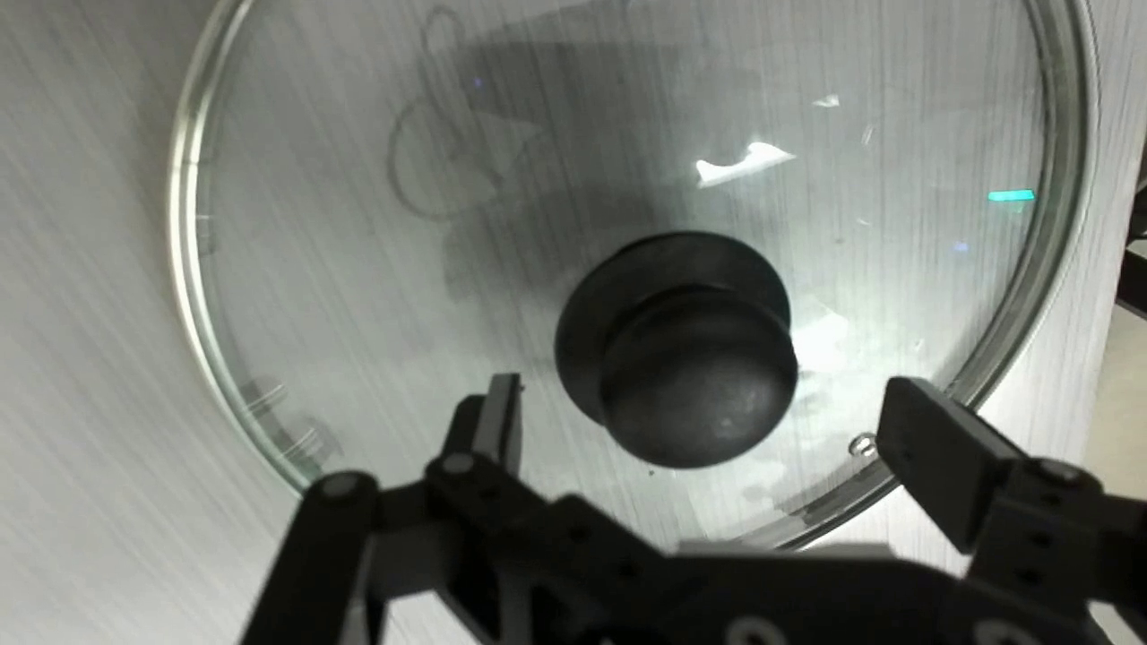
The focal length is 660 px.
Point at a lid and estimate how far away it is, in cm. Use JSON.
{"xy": [432, 153], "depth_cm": 17.9}
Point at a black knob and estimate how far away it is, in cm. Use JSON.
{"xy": [675, 343], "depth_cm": 15.7}
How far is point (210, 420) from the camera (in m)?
0.21
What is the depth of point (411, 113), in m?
0.17
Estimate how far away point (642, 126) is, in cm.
18.2
